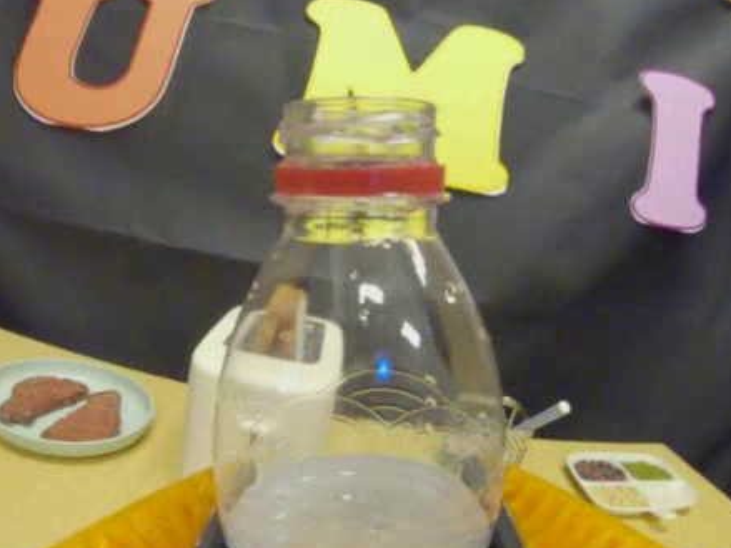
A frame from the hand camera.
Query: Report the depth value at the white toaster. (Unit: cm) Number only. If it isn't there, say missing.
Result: 9.5
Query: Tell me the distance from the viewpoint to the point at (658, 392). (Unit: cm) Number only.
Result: 82.9
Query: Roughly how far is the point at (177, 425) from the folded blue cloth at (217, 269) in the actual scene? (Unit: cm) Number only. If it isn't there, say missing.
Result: missing
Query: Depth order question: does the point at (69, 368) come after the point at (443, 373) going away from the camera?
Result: yes
